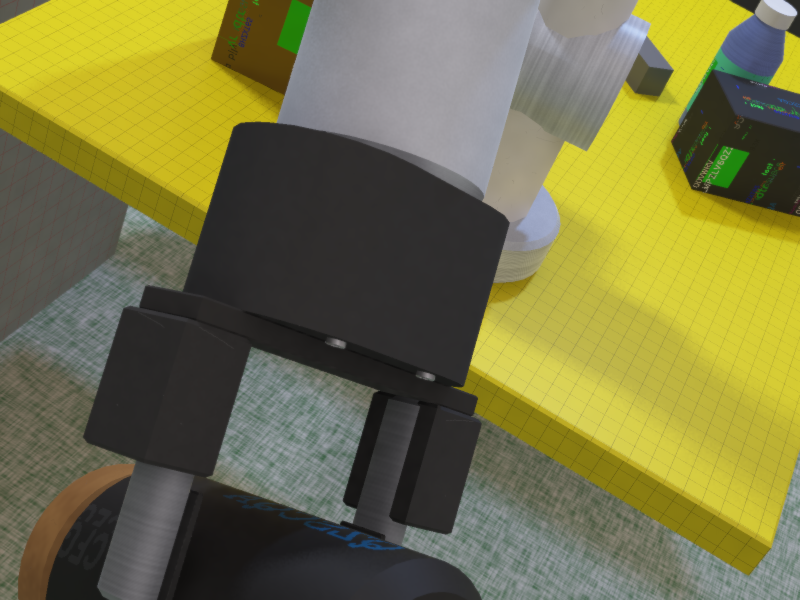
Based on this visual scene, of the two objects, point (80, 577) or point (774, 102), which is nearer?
point (80, 577)

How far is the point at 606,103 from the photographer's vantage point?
2.554ft

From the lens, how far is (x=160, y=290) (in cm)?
31.2

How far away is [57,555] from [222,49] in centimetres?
65.0

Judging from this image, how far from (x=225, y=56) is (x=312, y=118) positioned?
0.638 meters

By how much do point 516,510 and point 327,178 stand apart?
5.122ft

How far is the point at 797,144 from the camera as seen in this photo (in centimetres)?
103.7

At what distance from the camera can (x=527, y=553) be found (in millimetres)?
1777

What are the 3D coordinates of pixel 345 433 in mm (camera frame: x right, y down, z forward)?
(-75, 183, 1827)

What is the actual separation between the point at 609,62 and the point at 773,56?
353 mm

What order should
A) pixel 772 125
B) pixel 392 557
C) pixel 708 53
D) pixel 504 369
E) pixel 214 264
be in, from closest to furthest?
1. pixel 392 557
2. pixel 214 264
3. pixel 504 369
4. pixel 772 125
5. pixel 708 53

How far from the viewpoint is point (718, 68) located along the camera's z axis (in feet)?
3.586

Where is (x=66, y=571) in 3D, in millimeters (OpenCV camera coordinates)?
(-85, 69, 339)

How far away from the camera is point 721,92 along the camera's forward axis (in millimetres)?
1042

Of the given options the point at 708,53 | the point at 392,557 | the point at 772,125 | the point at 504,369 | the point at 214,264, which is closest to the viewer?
the point at 392,557

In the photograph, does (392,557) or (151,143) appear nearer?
(392,557)

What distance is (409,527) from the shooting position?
1738 mm

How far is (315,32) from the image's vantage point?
33.9cm

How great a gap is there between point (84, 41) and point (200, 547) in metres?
0.662

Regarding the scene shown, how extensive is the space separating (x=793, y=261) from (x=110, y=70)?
0.529 meters

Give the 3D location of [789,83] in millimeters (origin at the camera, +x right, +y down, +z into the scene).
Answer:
(376, -209, 1289)

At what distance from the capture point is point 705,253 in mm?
990

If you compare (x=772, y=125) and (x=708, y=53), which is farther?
(x=708, y=53)
